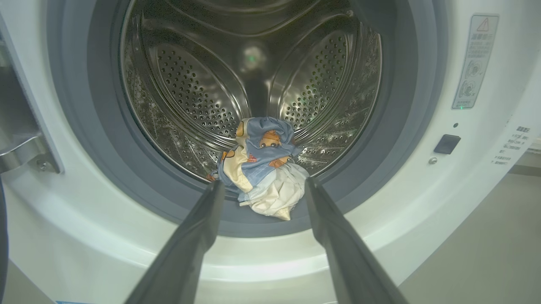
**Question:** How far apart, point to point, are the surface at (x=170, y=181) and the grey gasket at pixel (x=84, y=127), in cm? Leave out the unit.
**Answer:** 10.6

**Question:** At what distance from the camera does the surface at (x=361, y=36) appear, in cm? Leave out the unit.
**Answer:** 46.0

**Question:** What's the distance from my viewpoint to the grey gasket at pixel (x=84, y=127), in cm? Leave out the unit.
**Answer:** 17.5

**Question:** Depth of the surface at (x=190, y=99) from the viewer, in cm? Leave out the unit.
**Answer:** 53.7

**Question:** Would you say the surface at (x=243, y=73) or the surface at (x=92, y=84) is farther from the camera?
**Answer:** surface at (x=243, y=73)

